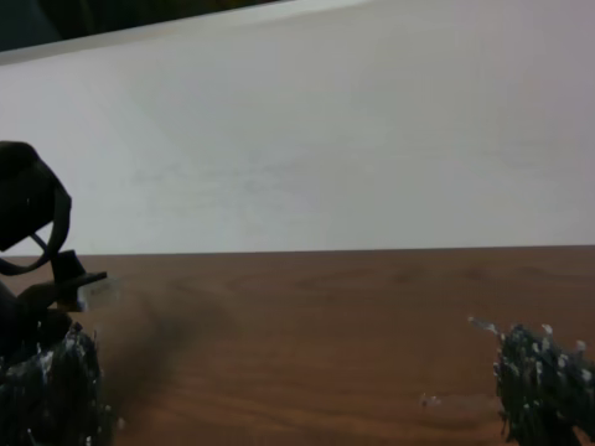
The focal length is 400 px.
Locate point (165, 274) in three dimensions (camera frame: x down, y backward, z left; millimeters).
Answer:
(82, -642, 212)

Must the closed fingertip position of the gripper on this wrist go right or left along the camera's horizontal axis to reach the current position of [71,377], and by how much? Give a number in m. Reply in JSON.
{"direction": "left", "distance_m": 0.046}

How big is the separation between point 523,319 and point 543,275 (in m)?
0.105

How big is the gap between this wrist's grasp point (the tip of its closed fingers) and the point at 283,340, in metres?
0.368

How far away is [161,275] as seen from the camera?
639 mm

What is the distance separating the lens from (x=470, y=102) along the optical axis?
0.530 meters

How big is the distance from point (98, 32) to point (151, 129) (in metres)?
0.198

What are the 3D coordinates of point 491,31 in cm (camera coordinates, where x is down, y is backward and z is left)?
(-23.8, -49.8, -24.1)

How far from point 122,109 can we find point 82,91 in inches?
2.91

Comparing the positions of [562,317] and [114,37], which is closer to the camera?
[562,317]

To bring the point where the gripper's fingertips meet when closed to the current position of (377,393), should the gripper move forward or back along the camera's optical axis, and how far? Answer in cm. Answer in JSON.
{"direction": "forward", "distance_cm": 26.6}

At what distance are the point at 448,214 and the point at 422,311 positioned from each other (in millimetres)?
181

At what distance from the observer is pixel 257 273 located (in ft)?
2.000

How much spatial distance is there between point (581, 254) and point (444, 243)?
6.89 inches

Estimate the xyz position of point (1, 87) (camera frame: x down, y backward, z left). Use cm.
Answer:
(-23.1, -66.7, 50.2)

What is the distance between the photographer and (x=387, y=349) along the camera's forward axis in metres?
0.414

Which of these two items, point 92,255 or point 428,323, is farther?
point 92,255

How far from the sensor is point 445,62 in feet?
1.706

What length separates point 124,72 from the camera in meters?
0.612

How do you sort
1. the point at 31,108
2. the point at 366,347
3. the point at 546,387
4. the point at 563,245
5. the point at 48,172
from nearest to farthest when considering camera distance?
the point at 546,387, the point at 48,172, the point at 366,347, the point at 563,245, the point at 31,108

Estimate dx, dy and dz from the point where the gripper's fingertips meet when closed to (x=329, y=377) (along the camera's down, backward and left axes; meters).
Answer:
(0.114, -0.293, -0.032)

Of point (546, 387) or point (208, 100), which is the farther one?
point (208, 100)

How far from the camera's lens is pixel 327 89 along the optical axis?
56.1 cm

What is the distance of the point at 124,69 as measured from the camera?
2.006 feet

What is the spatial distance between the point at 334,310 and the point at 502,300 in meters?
0.196

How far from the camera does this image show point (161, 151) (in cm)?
64.6

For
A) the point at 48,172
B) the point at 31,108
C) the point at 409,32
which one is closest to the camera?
the point at 48,172
